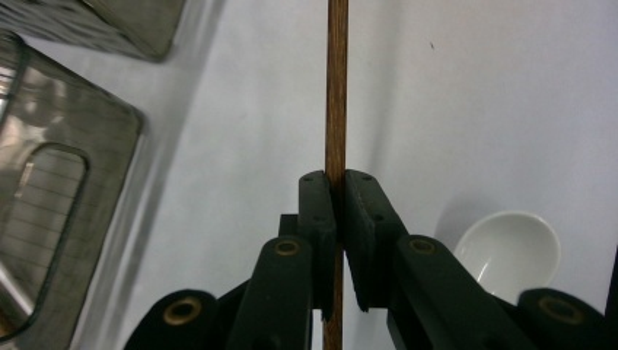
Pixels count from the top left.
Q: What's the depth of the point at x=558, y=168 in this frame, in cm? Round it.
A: 16 cm
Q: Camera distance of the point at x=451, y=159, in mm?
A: 170 mm
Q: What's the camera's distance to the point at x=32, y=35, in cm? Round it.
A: 20 cm
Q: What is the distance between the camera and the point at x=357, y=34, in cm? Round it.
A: 18 cm
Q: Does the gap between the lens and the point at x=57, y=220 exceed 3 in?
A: yes
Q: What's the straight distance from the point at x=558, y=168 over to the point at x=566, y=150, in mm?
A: 10 mm
